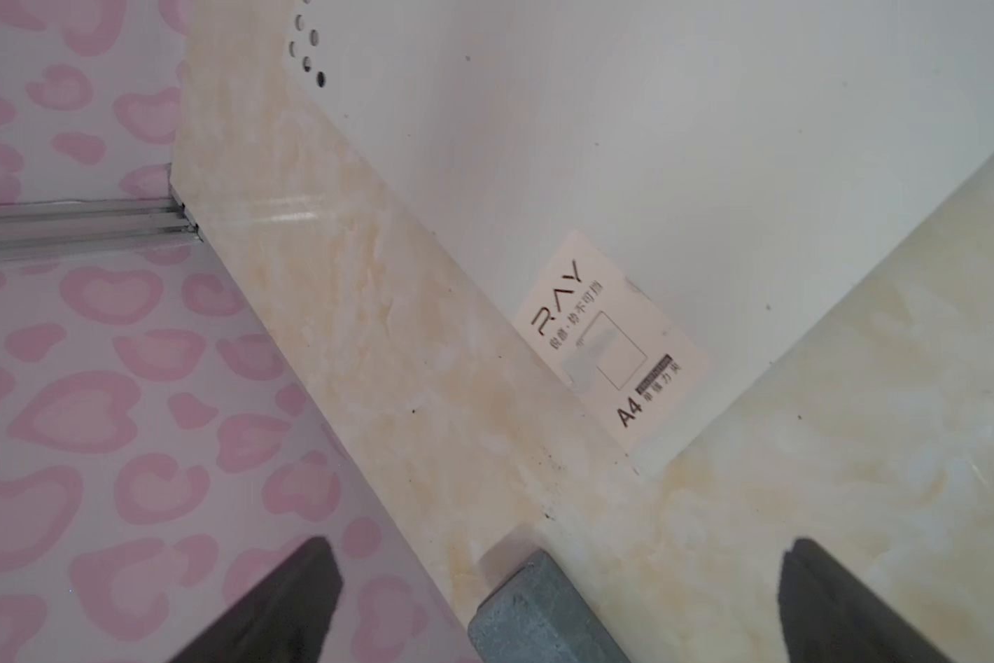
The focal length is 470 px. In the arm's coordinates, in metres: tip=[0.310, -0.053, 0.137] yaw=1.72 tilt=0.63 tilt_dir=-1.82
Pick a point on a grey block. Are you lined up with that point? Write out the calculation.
Grey block: pixel (556, 662)
Spot straight below the gripper: (716, 366)
Error right in the image ≈ -0.062 m
Error up in the image ≈ -0.158 m
Image right, in the arm's axes = (cos(yaw), sin(yaw)) = (cos(1.72), sin(1.72)) = (-0.149, 0.989)
Image up, in the arm's axes = (-sin(yaw), cos(yaw)) = (-0.989, -0.149)
Move = error right × image right + error up × image up = -0.062 × (-0.149, 0.989) + (-0.158) × (-0.989, -0.149) = (0.166, -0.038) m
New position = tip + move = (0.310, -0.053) + (0.166, -0.038) = (0.476, -0.091) m
Length of the move = √(0.166² + (-0.038)²) = 0.170 m
Lined up (within 0.02 m)? 0.170 ≥ 0.02, so no
